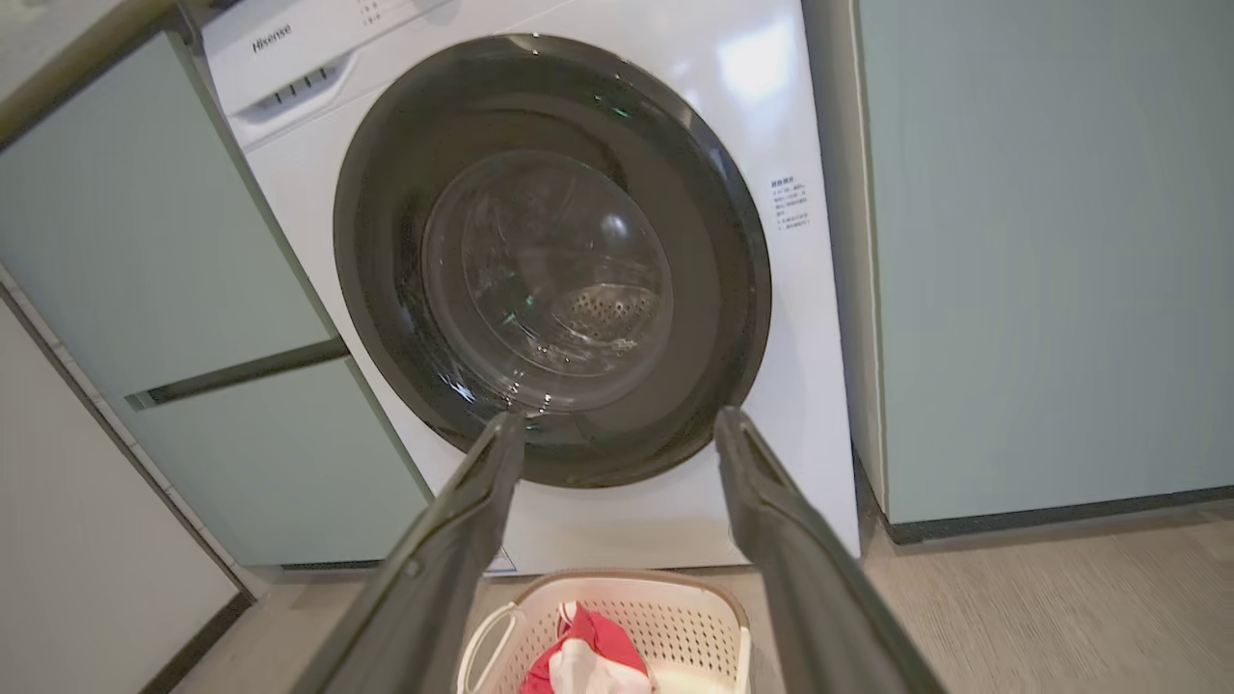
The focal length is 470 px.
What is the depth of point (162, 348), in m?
0.69
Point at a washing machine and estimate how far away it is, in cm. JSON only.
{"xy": [537, 167], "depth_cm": 48.5}
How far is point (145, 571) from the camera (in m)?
0.84
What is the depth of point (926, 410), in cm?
51.8
